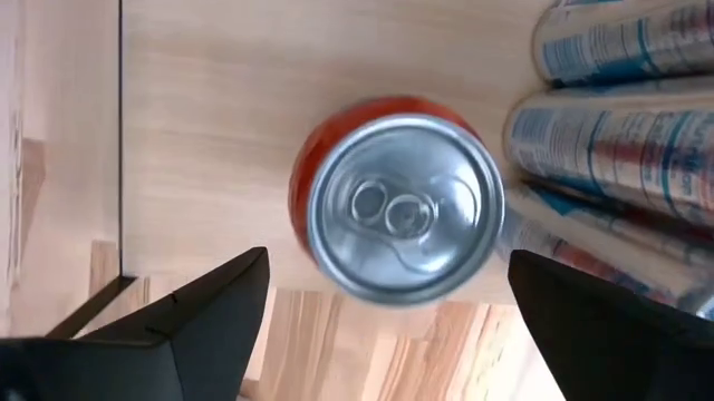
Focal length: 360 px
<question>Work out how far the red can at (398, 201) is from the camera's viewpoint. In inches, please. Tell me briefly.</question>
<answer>Relative to the camera, the red can at (398, 201) sits at a depth of 5 inches.</answer>
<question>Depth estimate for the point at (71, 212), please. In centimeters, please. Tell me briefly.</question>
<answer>The range from the camera to the point at (71, 212) is 24 centimeters.</answer>
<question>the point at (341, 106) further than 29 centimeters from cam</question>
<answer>nope</answer>
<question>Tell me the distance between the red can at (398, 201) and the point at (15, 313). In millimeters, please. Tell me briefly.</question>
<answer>As the crow flies, the red can at (398, 201) to the point at (15, 313) is 302 millimeters.</answer>
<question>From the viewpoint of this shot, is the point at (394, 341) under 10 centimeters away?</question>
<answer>nope</answer>
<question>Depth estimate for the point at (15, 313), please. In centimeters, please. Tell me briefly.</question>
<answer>The point at (15, 313) is at a depth of 26 centimeters.</answer>
